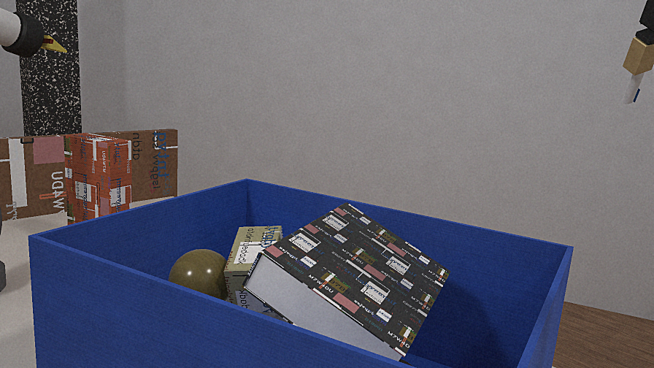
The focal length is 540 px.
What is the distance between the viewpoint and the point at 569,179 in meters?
2.653

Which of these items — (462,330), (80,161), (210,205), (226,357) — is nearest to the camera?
(226,357)

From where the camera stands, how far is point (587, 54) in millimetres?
2521

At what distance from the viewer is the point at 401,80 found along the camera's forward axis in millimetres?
2890

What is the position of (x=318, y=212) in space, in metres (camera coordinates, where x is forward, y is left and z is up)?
(0.664, 0.010, -0.035)

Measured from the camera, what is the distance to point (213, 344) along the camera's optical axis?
1.223 ft

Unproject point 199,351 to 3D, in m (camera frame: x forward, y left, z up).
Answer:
(0.381, 0.089, -0.117)

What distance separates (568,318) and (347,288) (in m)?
2.513

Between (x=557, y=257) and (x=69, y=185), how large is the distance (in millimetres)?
681

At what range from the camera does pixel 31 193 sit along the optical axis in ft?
3.334

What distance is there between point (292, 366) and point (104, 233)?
0.274m

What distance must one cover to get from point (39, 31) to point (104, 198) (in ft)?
1.606

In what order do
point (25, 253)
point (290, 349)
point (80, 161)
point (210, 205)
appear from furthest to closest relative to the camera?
point (25, 253), point (80, 161), point (210, 205), point (290, 349)

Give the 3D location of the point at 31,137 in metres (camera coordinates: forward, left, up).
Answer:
(0.999, 0.544, 0.085)

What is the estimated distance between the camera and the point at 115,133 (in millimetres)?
1106

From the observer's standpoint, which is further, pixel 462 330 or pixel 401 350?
pixel 462 330

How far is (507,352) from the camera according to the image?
577 mm

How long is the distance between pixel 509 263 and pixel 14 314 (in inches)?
23.11

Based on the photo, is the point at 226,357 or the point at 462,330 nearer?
the point at 226,357

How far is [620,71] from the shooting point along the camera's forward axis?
248.1 cm

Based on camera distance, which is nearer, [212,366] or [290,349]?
[290,349]

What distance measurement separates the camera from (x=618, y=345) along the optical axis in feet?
7.732

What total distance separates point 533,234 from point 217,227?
2418mm
